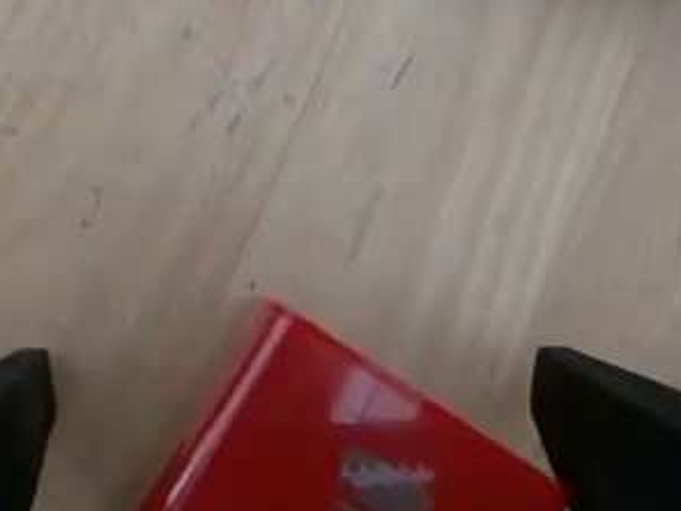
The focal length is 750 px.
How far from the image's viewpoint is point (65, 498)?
103 millimetres

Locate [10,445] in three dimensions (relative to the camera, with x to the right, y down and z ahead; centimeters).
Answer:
(-4.0, 2.3, 8.5)

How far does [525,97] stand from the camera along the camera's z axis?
12.2 cm

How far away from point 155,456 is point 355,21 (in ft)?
0.24

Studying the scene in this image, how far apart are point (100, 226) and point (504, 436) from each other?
6.9cm

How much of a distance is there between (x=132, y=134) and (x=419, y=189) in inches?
1.75

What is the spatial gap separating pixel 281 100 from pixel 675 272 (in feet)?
0.22

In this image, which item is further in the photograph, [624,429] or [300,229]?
[300,229]

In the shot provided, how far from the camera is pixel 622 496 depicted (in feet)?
0.30

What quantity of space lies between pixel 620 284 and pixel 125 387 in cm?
7.8

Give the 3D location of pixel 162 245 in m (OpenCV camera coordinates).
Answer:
(-0.026, -0.002, 0.107)

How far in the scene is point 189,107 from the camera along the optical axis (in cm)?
10.9

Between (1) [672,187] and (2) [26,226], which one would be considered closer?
(2) [26,226]

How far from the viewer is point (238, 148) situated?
11.1 centimetres

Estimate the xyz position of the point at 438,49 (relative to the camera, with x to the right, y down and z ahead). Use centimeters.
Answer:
(1.4, -3.2, 11.9)

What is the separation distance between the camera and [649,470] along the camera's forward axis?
0.289 ft

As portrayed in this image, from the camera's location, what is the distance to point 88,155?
105 millimetres

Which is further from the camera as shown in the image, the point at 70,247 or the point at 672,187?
the point at 672,187

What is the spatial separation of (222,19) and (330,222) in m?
0.04

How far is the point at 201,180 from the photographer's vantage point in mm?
109

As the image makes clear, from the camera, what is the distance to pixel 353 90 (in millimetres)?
115
